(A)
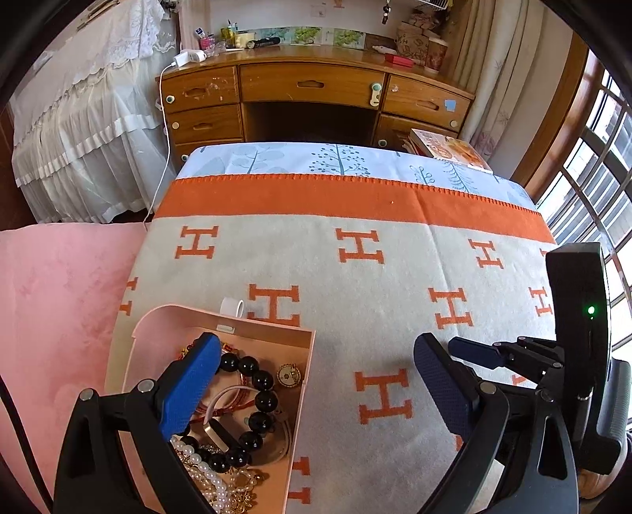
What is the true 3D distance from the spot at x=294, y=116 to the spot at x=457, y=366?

1.004 meters.

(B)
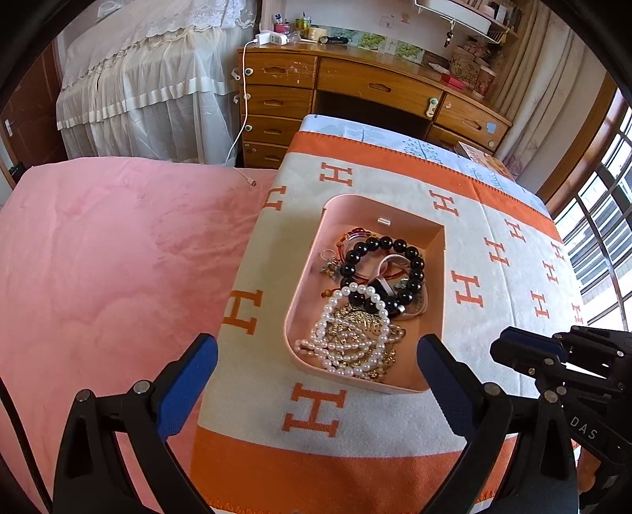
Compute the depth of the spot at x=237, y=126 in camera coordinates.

1.002 meters.

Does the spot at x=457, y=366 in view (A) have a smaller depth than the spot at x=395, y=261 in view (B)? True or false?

True.

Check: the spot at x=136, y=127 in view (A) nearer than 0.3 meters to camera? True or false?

False.

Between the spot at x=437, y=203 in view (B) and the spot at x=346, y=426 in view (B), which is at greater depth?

The spot at x=437, y=203 in view (B).

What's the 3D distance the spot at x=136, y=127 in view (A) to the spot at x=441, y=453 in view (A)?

1.203 meters.

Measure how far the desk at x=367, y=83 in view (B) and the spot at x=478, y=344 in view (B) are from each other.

0.938 meters.

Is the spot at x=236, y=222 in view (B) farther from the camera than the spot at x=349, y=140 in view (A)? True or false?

False.

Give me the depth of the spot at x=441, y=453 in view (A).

0.141 meters.

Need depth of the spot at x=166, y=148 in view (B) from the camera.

1.006 meters.

